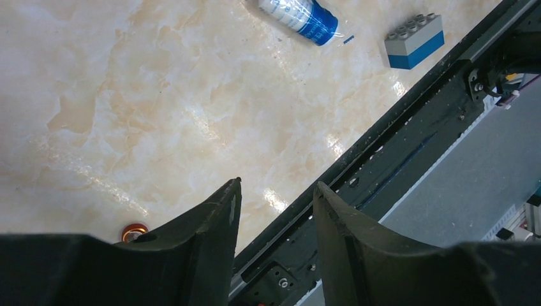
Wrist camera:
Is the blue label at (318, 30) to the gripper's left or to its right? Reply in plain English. Relative to the end effector, the blue label at (318, 30) falls on the right.
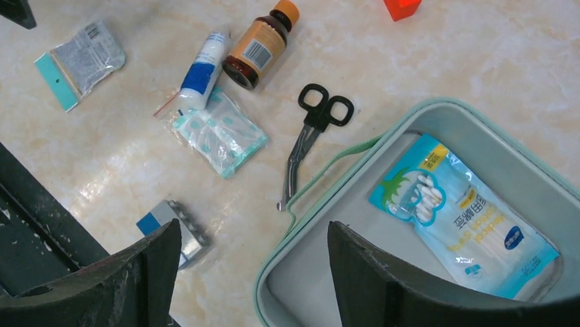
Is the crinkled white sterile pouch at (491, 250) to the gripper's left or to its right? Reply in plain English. Relative to the end effector, the crinkled white sterile pouch at (491, 250) falls on the right.
